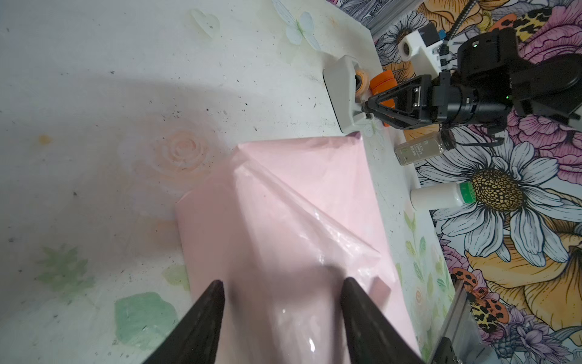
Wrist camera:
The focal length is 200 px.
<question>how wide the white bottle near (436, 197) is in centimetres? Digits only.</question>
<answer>5.1</answer>
